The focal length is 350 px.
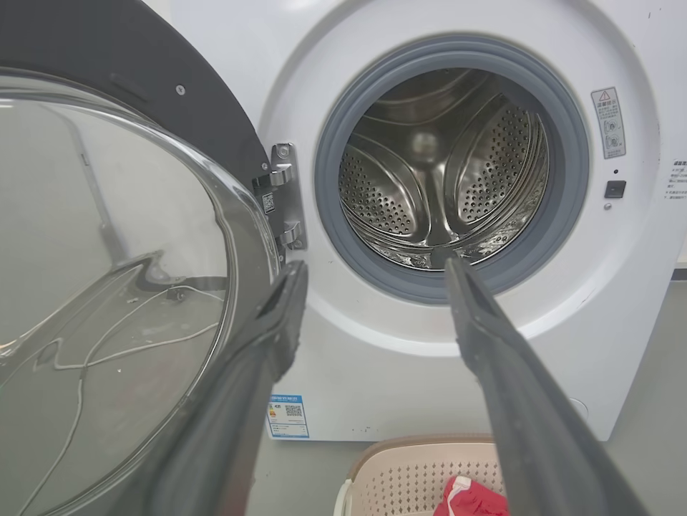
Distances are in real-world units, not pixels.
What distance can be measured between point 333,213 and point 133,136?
0.838 feet

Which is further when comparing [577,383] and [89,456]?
[577,383]

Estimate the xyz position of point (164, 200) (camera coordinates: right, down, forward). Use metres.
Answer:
(-0.135, -0.044, 0.280)

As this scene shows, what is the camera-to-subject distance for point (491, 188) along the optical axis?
78.7 cm

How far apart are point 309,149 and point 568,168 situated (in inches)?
12.53

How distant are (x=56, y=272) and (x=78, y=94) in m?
0.12

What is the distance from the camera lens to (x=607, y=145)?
37.7cm

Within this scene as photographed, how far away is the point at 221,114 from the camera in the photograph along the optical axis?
33.6 cm

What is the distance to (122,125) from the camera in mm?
246

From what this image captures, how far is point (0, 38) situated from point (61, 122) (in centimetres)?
5.3

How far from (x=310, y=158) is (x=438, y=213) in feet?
1.58

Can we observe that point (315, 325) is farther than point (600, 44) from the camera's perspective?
Yes

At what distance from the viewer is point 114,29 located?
0.25 metres

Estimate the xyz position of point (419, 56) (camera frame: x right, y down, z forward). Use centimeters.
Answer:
(8.3, -22.3, 37.5)

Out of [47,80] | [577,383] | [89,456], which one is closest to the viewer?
[47,80]

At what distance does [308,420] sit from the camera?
627 mm

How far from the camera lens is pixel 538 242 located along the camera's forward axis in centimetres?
44.6

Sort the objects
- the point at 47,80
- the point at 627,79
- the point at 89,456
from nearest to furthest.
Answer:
the point at 47,80, the point at 89,456, the point at 627,79

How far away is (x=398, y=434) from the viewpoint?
2.006 feet

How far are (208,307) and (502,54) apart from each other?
0.40 metres

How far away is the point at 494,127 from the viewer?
0.73 m

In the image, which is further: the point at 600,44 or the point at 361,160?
the point at 361,160

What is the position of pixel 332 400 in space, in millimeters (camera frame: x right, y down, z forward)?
(-18, 237, 595)
